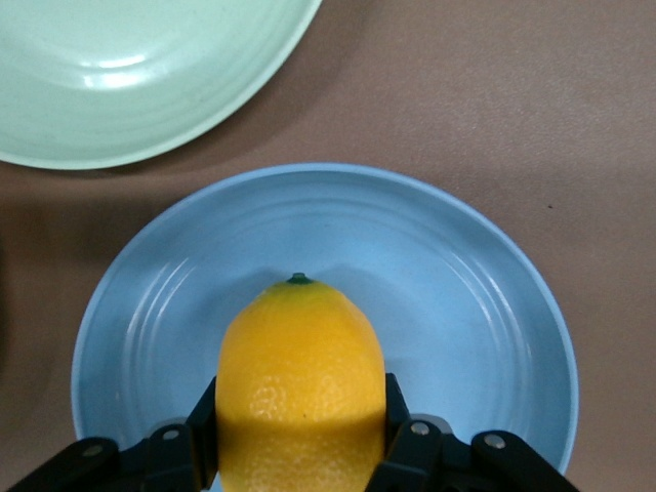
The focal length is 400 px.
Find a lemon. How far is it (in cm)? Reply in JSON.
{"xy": [301, 369], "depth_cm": 11.5}
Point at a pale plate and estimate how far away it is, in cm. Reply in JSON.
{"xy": [113, 82], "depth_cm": 14.5}
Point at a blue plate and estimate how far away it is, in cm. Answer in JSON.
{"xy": [463, 313], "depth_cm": 16.1}
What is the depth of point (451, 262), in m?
0.158
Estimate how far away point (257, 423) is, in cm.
11.2
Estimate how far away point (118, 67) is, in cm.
14.5
